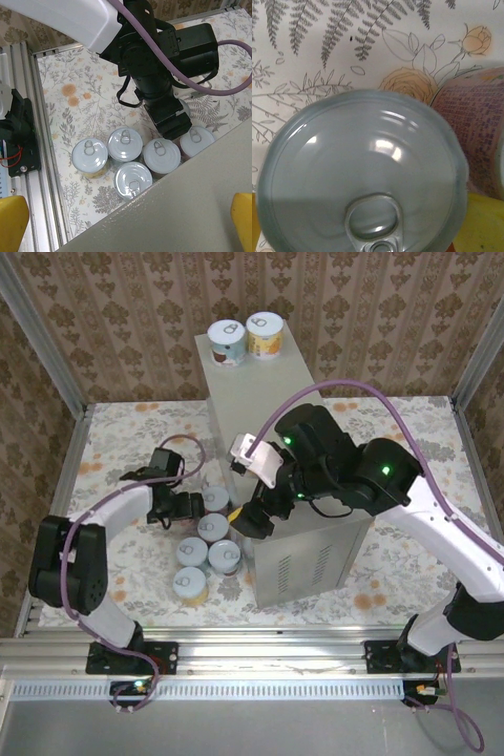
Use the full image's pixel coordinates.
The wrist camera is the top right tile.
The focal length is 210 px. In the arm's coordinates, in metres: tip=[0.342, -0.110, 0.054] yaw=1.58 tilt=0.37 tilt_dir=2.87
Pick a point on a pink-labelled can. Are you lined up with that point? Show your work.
Pink-labelled can: pixel (482, 142)
Spot straight below the gripper: (353, 201)
Offset right in the picture ≈ 0.049 m
Offset up in the picture ≈ 0.029 m
Picture right, in the arm's axes = (cos(yaw), sin(yaw)) = (cos(1.58), sin(1.58)) = (-0.009, 1.000)
Picture up, in the arm's axes = (-sin(yaw), cos(yaw)) = (-1.000, -0.009)
Move = offset right * picture right + offset up * picture up = 0.049 * (-0.009, 1.000) + 0.029 * (-1.000, -0.009) = (-0.029, 0.049) m
New position = tip + move = (0.342, -0.110) + (-0.029, 0.049) = (0.313, -0.061) m
Length of the move = sqrt((-0.029)^2 + 0.049^2) = 0.057 m
Lined up (within 0.02 m)? 0.057 >= 0.02, so no
